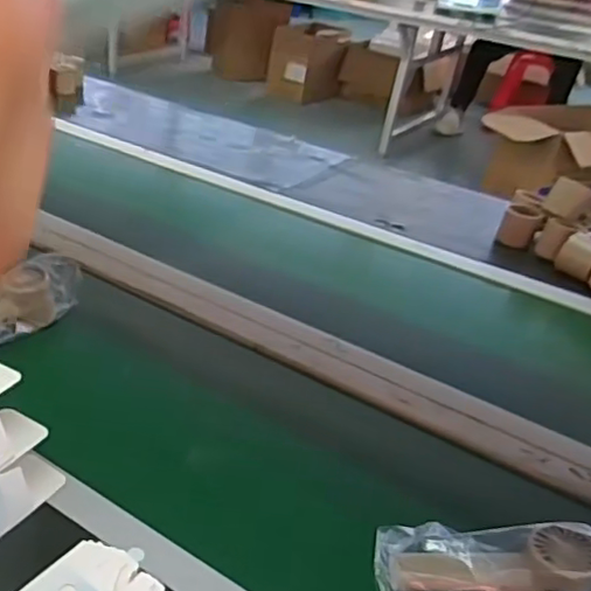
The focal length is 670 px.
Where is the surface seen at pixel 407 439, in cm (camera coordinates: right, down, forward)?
(11.7, 15.9, 73.3)

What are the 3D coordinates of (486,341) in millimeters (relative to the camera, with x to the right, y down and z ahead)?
(336, 97, 1299)

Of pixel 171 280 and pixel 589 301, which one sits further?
pixel 589 301

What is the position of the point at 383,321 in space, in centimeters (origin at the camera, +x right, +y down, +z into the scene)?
(17.7, 6.8, 148.2)

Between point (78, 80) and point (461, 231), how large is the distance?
0.986m

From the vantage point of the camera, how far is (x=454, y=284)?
1354 millimetres

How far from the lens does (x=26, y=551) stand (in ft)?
1.688

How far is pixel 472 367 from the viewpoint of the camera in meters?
1.326

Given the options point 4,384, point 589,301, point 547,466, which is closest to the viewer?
point 4,384

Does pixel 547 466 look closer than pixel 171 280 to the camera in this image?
Yes

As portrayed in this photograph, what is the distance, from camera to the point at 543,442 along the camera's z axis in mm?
745

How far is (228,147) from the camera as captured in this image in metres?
1.635

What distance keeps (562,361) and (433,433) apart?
0.504 metres

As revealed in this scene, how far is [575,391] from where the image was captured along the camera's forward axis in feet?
3.743

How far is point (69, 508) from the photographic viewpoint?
0.555 metres

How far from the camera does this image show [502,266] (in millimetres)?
1267

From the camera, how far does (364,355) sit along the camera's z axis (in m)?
0.864

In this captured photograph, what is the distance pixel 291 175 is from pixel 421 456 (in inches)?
33.24

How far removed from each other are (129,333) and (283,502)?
288 mm

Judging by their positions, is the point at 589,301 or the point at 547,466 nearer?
the point at 547,466

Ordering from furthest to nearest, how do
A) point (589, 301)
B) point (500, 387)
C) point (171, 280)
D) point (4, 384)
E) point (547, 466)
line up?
point (500, 387) > point (589, 301) > point (171, 280) > point (547, 466) > point (4, 384)

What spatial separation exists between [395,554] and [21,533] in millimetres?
323

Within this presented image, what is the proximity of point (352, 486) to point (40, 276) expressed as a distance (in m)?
0.441
